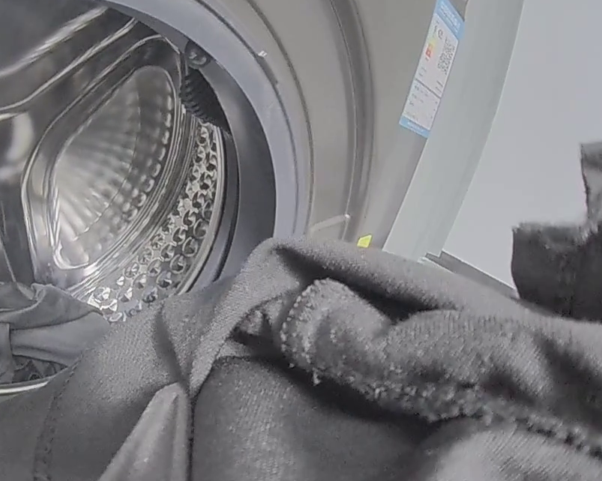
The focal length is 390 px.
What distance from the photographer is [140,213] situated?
0.503 metres

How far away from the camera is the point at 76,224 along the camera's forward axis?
44.6cm

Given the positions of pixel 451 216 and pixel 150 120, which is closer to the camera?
pixel 150 120

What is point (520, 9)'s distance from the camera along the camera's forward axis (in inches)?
78.97

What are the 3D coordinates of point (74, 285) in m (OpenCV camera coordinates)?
(-0.299, 0.070, 0.467)

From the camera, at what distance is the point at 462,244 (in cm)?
242.9

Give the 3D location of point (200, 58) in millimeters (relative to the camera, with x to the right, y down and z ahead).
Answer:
(-45, -88, 169)

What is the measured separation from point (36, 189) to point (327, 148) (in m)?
0.338

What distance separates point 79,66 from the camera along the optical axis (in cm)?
35.2

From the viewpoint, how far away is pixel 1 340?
29.0cm

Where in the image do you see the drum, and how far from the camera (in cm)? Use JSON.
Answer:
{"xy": [1, 151], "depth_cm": 32.4}

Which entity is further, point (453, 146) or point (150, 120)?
point (453, 146)

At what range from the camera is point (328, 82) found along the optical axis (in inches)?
9.09

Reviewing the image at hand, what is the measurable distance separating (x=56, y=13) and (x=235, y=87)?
0.299 meters

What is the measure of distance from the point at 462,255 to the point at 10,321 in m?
2.479

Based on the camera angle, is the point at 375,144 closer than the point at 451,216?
Yes

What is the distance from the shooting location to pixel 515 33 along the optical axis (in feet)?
6.758

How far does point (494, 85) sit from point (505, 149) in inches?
14.84
